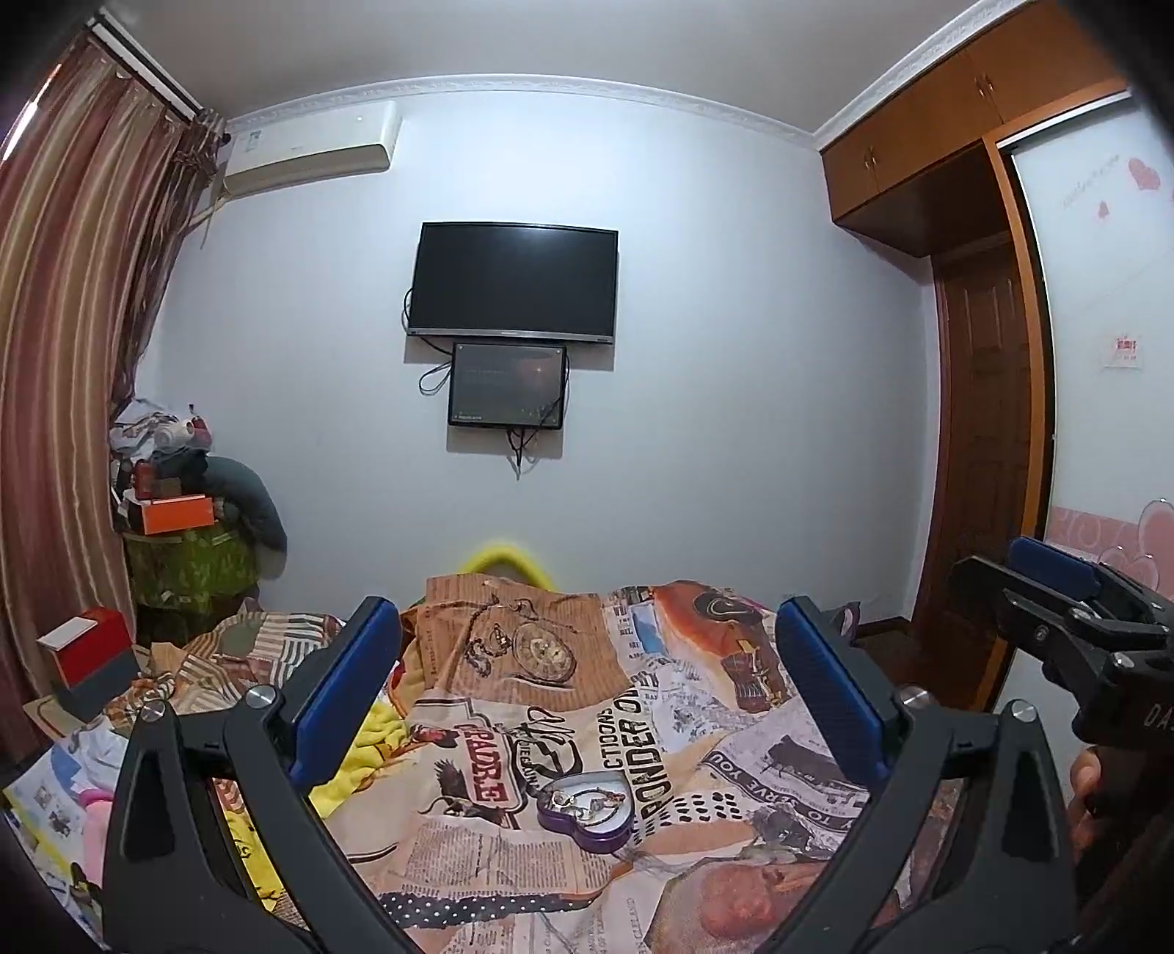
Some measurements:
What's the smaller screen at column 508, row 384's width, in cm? around 40.6 centimetres
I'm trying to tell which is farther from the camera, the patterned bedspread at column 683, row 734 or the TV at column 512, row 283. the TV
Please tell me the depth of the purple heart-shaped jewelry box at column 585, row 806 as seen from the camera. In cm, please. around 37.1 centimetres
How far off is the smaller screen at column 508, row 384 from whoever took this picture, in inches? around 59.5 inches
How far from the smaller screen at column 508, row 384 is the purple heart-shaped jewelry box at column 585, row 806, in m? around 1.339 metres
